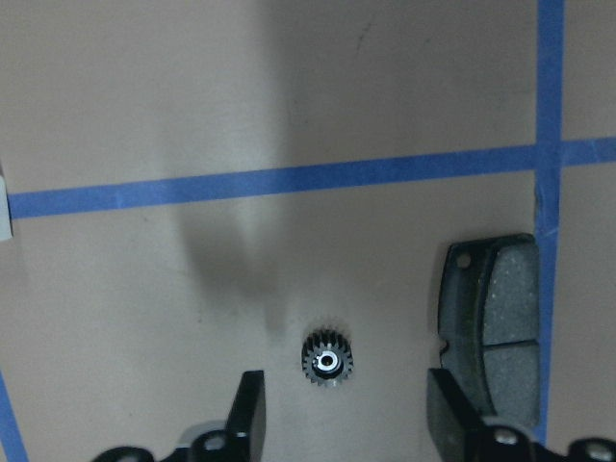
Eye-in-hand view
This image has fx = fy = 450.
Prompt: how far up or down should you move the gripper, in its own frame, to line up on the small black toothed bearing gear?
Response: 0.002 metres up

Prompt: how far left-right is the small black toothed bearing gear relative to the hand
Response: 0.006 metres left

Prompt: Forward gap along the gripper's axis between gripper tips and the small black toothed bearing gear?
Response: 0.035 metres

